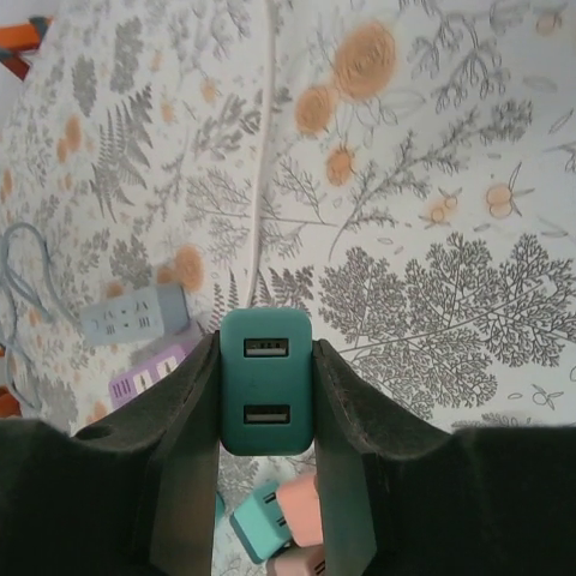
Exchanging the teal plug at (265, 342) with the purple multi-socket, does the purple multi-socket travel toward the image's right or left side?
Right
Pulled directly away from the camera, would the purple multi-socket lead the way ahead of the teal plug?
Yes
Is it correct to say that the teal plug sits nearer to the camera than the purple multi-socket?
Yes
If this photo were mirrored left-to-right, would the purple multi-socket appear on the left or right of the teal plug?
Right
